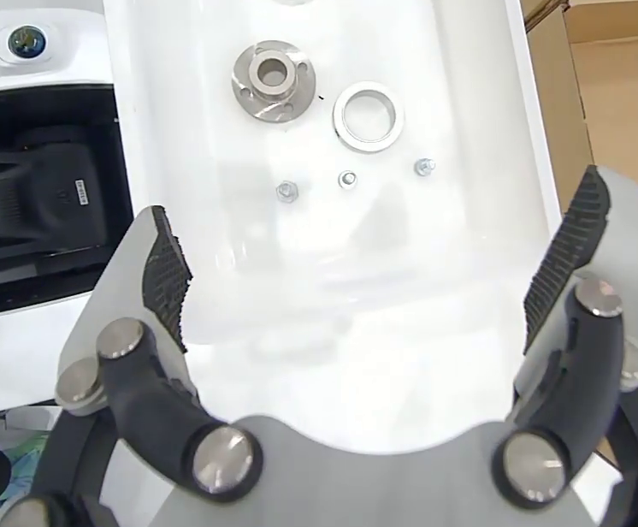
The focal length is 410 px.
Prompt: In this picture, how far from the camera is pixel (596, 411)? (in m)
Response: About 0.066 metres

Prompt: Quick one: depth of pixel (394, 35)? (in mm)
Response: About 272 millimetres

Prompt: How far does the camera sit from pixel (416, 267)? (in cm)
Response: About 29.4 centimetres

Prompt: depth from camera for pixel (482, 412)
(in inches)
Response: About 12.2 inches

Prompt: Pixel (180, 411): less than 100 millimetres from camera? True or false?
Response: True

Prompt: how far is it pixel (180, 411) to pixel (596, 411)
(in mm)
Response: About 69 millimetres

